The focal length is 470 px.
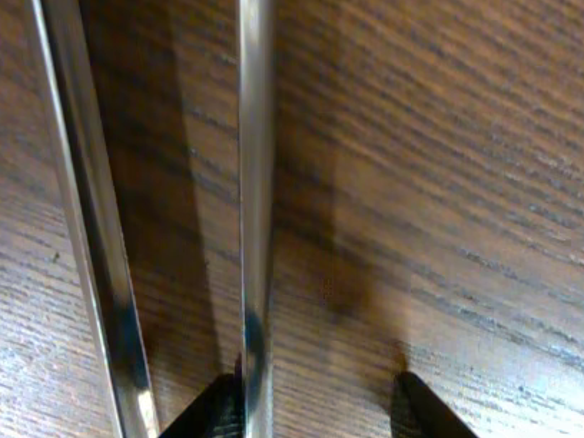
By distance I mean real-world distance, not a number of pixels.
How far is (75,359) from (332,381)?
0.06 meters

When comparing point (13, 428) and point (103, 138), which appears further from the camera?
point (13, 428)

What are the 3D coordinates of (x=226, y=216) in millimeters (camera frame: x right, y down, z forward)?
(-12, 0, 88)

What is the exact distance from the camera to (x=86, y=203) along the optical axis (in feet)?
0.29

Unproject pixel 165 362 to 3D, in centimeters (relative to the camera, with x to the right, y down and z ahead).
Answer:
(-2.6, 3.0, 9.8)

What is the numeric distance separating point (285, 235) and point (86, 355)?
0.05 metres

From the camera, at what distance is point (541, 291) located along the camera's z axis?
0.09 meters

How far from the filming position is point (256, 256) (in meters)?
0.09

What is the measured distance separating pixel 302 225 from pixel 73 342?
5.5 centimetres

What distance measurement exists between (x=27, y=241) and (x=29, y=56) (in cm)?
3.5

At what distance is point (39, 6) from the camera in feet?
0.26

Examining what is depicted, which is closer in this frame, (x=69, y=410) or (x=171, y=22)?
(x=171, y=22)

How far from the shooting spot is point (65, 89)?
8.3cm

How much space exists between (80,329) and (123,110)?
46mm

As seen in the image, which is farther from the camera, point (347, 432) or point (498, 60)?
point (347, 432)

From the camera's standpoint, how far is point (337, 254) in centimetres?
8.8

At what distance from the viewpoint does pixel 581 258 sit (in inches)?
3.29

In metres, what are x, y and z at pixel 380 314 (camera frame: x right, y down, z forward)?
(0.017, 0.019, 0.090)

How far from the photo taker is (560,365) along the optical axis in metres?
0.09

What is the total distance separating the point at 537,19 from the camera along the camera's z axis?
0.244ft

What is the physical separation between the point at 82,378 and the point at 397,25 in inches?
3.72
